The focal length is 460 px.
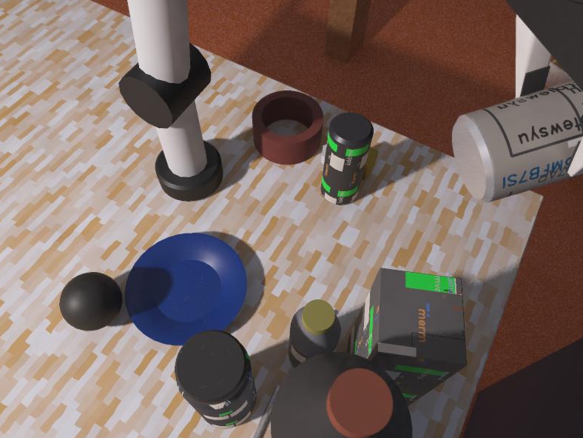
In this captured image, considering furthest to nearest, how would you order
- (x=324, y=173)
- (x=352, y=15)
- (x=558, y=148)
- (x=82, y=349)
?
(x=352, y=15), (x=324, y=173), (x=82, y=349), (x=558, y=148)

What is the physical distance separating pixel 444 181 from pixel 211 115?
14.59 inches

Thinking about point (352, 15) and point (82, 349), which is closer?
point (82, 349)

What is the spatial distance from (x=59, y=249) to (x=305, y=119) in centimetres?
39.2

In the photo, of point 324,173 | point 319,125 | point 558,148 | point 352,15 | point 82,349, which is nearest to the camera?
point 558,148

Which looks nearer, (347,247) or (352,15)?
(347,247)

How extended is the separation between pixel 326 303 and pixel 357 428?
0.220 metres

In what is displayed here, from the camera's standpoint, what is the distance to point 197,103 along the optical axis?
2.424 feet

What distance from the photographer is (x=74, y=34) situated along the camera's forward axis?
817 millimetres

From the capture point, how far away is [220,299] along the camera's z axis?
0.564 m

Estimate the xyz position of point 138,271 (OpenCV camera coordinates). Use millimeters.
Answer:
(-189, 65, 569)

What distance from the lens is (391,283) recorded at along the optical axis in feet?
1.216

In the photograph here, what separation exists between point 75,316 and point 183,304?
0.119m

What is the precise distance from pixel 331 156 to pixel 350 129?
42 mm

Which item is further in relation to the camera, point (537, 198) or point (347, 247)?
point (537, 198)

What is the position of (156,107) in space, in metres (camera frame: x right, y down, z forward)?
(-0.144, -0.119, 0.491)

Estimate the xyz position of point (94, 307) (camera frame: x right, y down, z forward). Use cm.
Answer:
(-21.4, 9.6, 49.9)

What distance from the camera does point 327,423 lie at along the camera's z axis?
0.234m

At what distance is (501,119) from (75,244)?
52.7 centimetres

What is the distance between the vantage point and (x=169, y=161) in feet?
1.969

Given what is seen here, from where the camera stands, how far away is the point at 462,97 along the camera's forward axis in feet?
6.450

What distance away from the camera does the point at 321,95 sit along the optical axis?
194.9 cm

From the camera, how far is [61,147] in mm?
685
